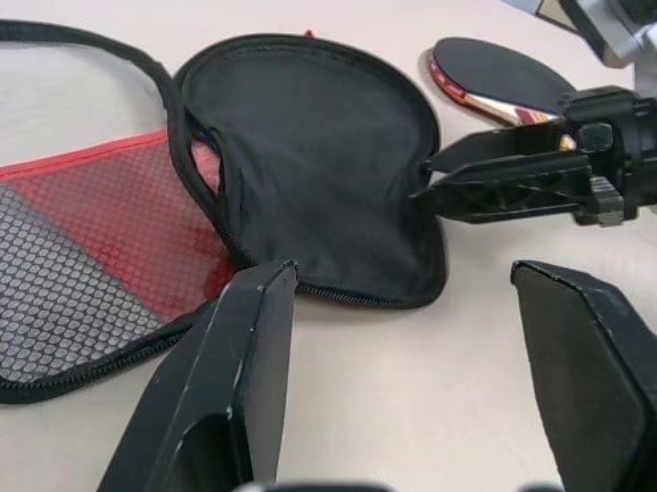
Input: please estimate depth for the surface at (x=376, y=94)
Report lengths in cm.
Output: 38.4cm
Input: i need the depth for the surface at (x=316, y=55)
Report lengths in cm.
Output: 40.4cm
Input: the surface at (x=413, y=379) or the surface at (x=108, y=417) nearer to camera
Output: the surface at (x=108, y=417)
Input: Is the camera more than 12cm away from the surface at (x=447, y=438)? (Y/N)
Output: Y
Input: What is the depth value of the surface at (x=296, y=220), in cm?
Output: 26.5cm
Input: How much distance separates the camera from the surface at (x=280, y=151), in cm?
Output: 30.1cm
